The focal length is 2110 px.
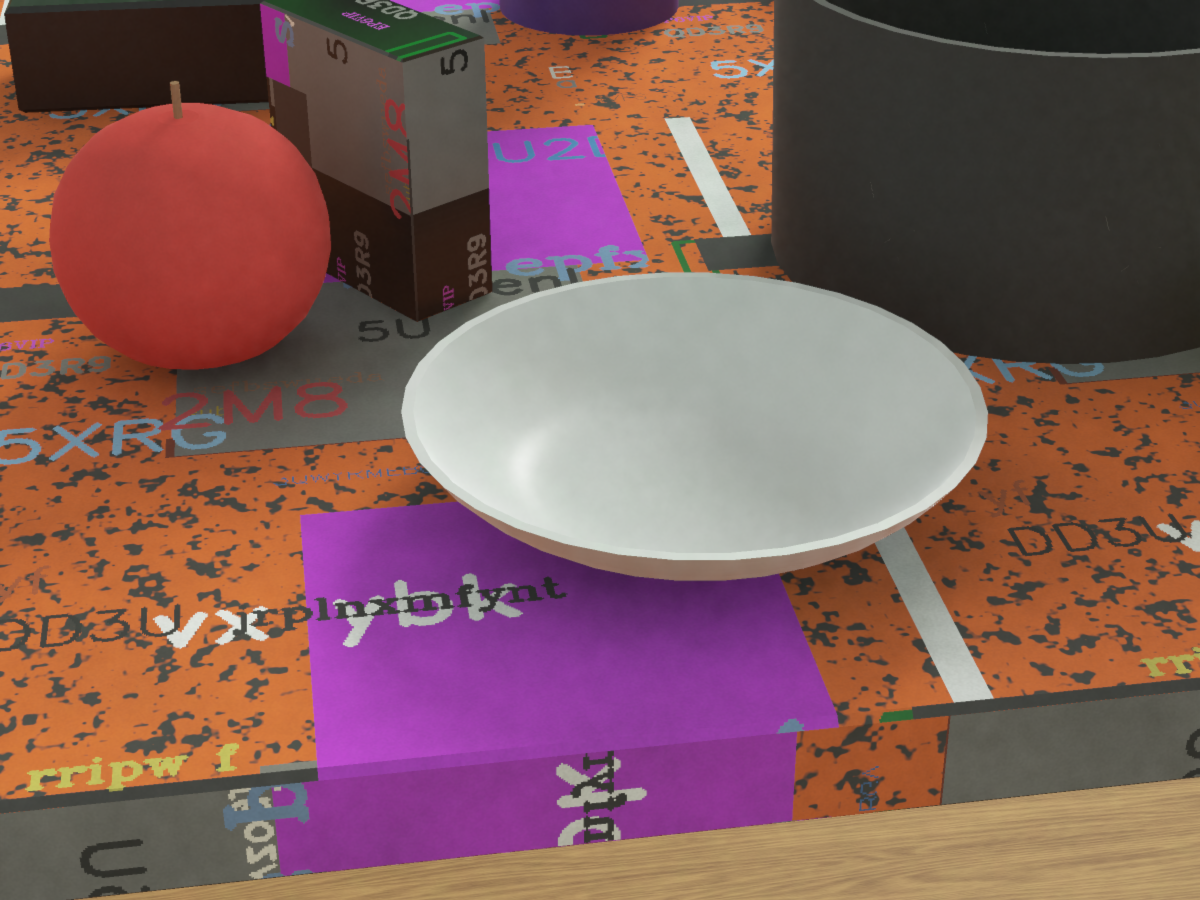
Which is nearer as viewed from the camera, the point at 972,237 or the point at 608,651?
the point at 608,651

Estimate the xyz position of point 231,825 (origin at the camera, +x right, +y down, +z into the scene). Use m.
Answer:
(-0.081, 0.082, 0.463)

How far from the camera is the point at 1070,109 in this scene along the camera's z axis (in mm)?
578

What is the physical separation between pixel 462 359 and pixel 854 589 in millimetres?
128

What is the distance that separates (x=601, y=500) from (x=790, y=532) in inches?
1.98

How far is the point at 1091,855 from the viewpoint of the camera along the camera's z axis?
155.8cm

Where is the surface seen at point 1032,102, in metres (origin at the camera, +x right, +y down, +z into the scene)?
(0.118, -0.095, 0.579)

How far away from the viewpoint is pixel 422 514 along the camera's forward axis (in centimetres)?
55.0

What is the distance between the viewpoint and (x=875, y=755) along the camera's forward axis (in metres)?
0.48

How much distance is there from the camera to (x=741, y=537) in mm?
533

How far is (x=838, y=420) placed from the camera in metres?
0.58

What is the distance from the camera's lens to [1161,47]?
720 millimetres

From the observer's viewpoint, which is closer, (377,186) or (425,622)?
(425,622)

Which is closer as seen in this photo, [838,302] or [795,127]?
[838,302]

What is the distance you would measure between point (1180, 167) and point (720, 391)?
143 millimetres

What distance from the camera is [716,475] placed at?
55.9 centimetres

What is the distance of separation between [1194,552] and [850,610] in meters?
0.09

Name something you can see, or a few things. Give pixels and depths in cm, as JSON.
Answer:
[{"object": "bowl", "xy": [694, 423], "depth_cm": 58.3}]
